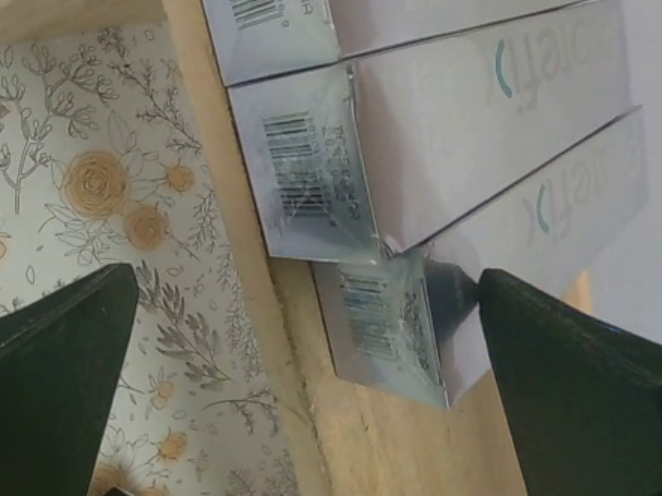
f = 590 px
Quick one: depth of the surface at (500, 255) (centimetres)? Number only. 15.9
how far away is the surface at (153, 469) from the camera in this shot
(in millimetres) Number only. 373
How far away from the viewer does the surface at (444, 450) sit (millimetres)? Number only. 215
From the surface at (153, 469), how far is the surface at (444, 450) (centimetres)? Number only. 22.9
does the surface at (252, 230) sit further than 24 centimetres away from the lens No.
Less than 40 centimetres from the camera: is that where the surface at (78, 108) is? Yes.
